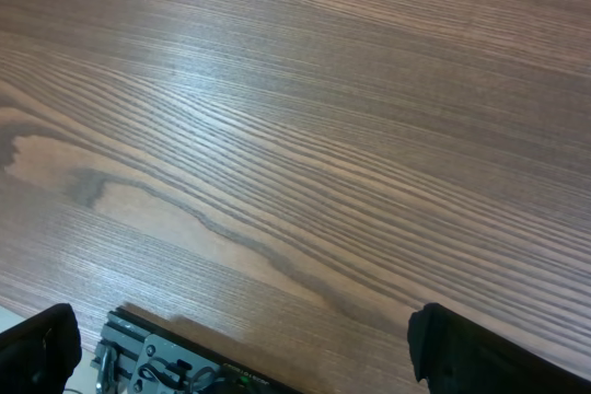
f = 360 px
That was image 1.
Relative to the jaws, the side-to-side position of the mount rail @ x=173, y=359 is 7.3 centimeters left.
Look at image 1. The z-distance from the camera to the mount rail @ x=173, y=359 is 33.6 centimeters.
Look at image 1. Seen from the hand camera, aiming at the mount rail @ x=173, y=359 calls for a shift down.
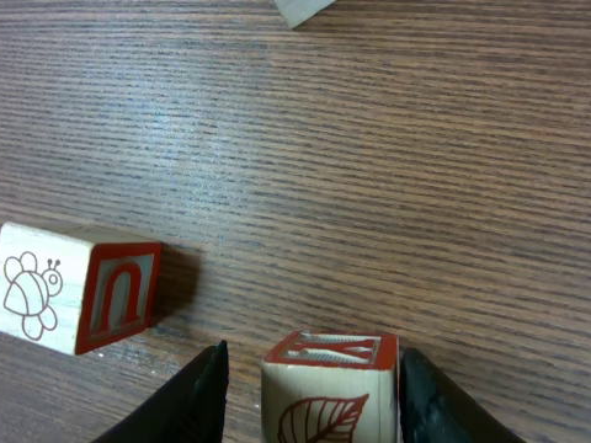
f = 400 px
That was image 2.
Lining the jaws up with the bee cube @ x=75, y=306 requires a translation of 6.0 centimeters left and 1.0 centimeters up.
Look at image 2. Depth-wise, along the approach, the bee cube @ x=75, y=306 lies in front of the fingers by 1.0 centimeters.
